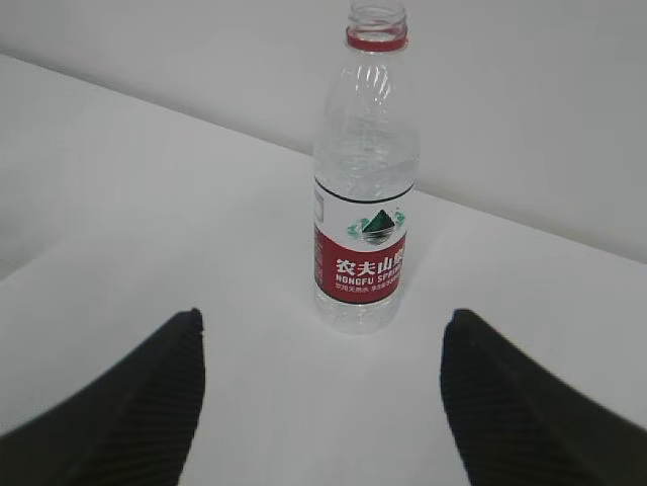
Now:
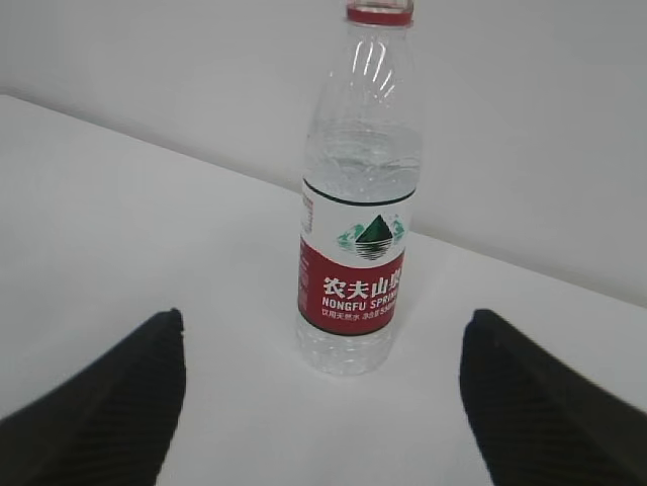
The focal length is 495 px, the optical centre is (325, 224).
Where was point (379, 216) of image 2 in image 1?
[382, 210]
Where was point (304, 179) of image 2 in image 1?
[316, 179]
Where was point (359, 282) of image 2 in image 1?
[367, 263]
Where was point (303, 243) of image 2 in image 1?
[317, 229]
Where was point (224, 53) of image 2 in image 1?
[231, 20]
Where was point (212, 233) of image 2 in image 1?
[233, 202]
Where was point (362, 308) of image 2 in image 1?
[370, 282]
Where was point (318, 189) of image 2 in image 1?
[329, 189]
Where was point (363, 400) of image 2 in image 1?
[373, 354]
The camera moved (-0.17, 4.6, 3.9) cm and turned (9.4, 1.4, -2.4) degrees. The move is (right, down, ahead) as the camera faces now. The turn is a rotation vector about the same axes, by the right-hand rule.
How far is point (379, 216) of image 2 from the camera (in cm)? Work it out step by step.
In image 1: (382, 210)
Lens distortion: small
Corrected for the turn = (382, 210) rotated by (-9.4, -1.4, 2.4) degrees = (369, 294)
Parallax in y = 294 - 216 = 78 px
Pixels from centre = 294 - 224 = 70 px
Depth = (focal length * move down - pixels from centre * move ahead) / parallax = (495 * 4.6 - 70 * 3.9) / 78 = (2277 - 273) / 78 = 2004 / 78 = 25.7 cm
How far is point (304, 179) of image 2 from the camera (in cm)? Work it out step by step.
In image 1: (316, 179)
Lens distortion: small
Corrected for the turn = (316, 179) rotated by (-9.4, -1.4, 2.4) degrees = (304, 260)
Parallax in y = 260 - 179 = 81 px
Pixels from centre = 260 - 224 = 36 px
Depth = (focal length * move down - pixels from centre * move ahead) / parallax = (495 * 4.6 - 36 * 3.9) / 81 = (2277 - 140.4) / 81 = 2136.6 / 81 = 26.4 cm
